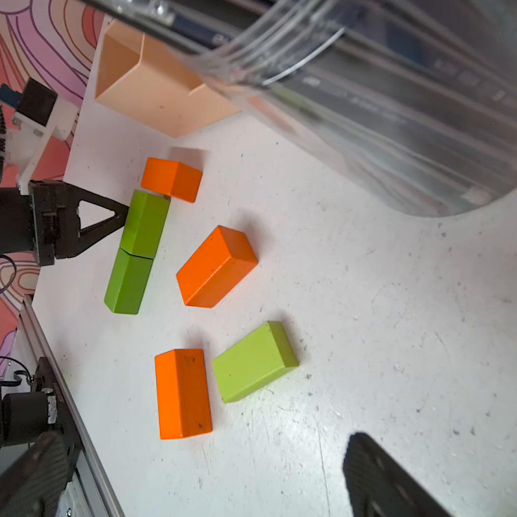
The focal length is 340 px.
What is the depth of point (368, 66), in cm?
8.7
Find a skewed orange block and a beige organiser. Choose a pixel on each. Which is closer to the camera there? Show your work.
Skewed orange block: pixel (171, 177), depth ~ 31.4 cm
Beige organiser: pixel (147, 86), depth ~ 27.2 cm
Depths: 27.2 < 31.4
Closer: beige organiser
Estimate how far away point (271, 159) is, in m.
0.264
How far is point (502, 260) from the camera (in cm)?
15.1
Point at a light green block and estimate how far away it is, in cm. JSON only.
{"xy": [260, 357], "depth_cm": 22.4}
